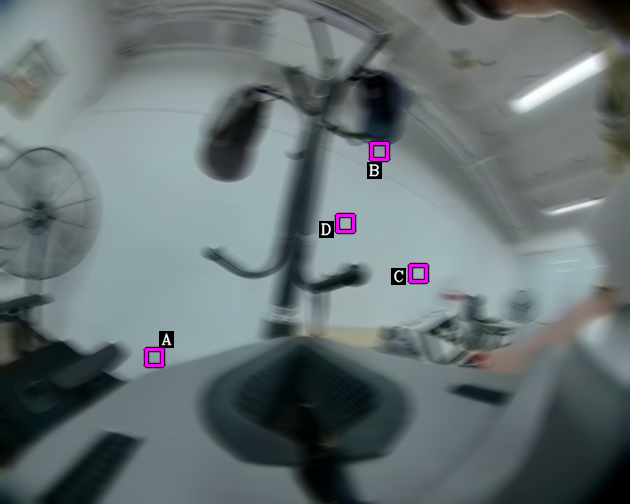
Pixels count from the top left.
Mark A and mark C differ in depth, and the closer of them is mark A.
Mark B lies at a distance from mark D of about 99 centimeters.
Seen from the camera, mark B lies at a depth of 163 centimeters.
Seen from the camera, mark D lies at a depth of 136 centimeters.
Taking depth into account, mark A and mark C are 233 centimeters apart.
